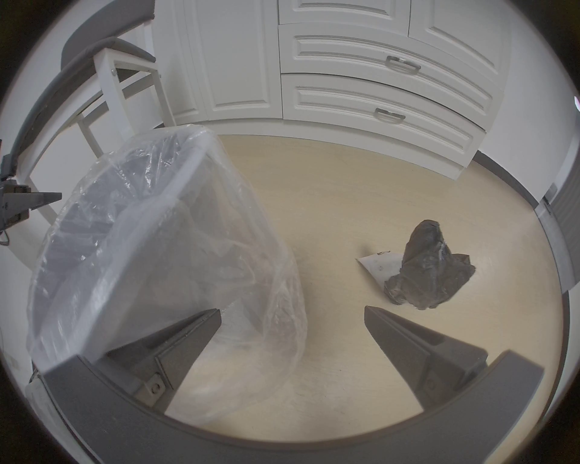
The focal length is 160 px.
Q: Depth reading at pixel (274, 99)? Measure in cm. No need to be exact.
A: 49cm
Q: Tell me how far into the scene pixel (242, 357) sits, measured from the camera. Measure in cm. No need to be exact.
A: 20cm
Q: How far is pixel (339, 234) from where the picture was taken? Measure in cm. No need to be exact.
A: 33cm
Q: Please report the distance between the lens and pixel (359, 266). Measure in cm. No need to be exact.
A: 29cm
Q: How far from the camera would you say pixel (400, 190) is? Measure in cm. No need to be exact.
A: 42cm
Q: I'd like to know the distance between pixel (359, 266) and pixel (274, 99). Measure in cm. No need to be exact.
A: 65cm
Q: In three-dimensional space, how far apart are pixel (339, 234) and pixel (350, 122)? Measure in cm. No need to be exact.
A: 45cm
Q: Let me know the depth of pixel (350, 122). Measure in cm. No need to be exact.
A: 48cm
